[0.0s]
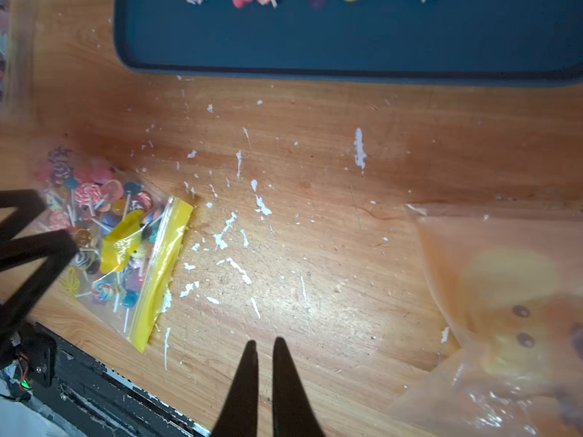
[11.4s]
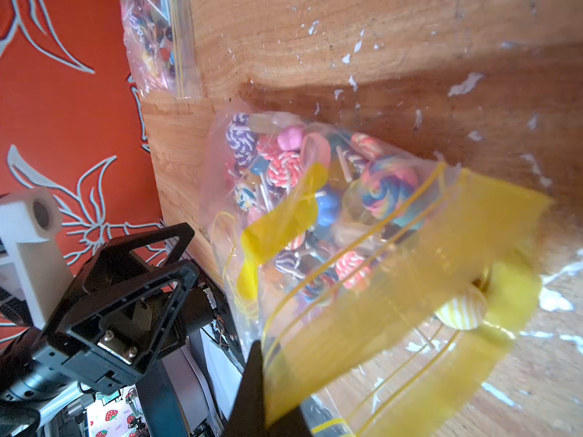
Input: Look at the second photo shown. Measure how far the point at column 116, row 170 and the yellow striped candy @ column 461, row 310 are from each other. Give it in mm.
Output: 662
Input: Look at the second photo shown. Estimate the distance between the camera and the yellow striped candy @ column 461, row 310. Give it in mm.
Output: 113
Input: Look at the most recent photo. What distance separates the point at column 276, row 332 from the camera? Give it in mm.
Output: 92
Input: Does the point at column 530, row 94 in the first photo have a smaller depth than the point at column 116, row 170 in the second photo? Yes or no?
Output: yes
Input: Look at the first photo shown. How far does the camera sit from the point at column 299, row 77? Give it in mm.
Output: 189
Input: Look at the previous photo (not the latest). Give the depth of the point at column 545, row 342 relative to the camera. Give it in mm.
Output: 175
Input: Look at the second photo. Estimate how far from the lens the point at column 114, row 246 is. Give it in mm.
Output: 209
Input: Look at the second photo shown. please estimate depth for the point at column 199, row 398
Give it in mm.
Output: 696
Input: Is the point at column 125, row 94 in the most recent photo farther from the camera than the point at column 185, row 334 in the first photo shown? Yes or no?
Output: yes
